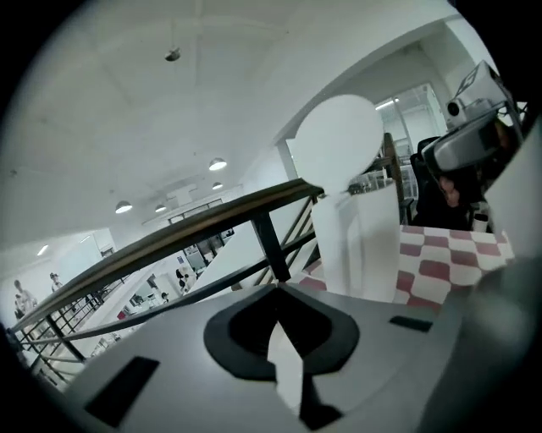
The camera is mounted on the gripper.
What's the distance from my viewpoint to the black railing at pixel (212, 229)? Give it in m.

0.35 meters

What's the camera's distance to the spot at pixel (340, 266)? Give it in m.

0.12 meters

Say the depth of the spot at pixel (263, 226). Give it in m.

0.42 meters

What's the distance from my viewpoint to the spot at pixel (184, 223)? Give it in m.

0.31 meters

